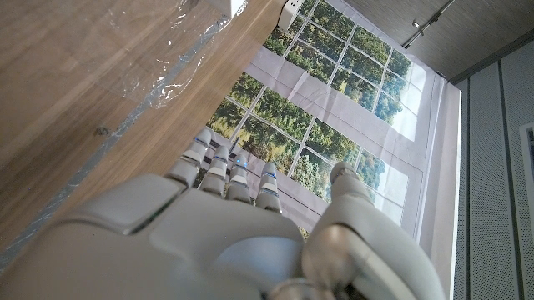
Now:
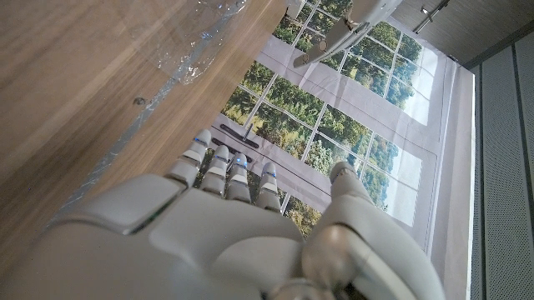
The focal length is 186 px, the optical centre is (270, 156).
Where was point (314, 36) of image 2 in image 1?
[305, 48]
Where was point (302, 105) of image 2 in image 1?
[290, 118]
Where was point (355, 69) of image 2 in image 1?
[344, 83]
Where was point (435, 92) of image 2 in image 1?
[422, 108]
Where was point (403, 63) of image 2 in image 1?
[392, 78]
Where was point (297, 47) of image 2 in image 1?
[287, 59]
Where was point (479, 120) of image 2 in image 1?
[466, 133]
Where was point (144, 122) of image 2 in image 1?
[111, 149]
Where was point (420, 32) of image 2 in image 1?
[411, 46]
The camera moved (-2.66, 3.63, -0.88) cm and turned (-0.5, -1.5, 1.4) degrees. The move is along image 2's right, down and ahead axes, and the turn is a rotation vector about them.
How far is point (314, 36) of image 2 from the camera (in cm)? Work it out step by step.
Match in image 1: (305, 48)
Lens distortion: small, but non-square pixels can throw off triangulation
Estimated depth ~ 74.1 cm
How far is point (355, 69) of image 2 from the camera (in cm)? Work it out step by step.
Match in image 1: (344, 83)
Lens distortion: small, but non-square pixels can throw off triangulation
Estimated depth ~ 72.6 cm
